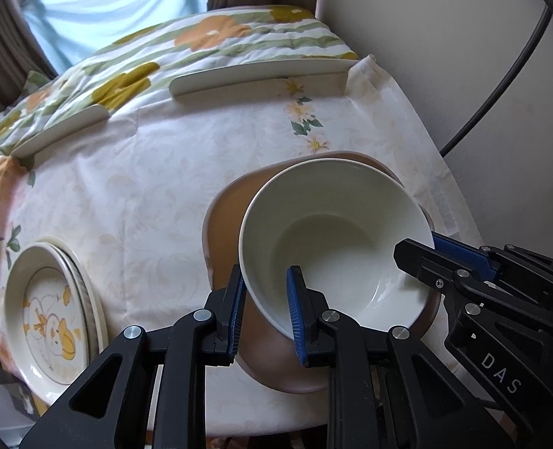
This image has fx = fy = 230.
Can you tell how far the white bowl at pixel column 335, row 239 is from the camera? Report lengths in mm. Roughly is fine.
155 mm.
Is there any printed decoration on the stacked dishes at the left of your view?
Yes, there is.
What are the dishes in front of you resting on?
They are on a table covered with a pale cloth that has a floral print.
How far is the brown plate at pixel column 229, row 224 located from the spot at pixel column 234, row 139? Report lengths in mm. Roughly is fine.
135 mm.
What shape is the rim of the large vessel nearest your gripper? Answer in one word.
Round
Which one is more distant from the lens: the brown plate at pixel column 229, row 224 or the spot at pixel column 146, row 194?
The spot at pixel column 146, row 194.
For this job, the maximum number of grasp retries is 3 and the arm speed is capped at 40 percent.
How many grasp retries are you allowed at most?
3 retries
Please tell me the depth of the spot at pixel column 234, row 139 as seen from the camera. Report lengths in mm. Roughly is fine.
239 mm.
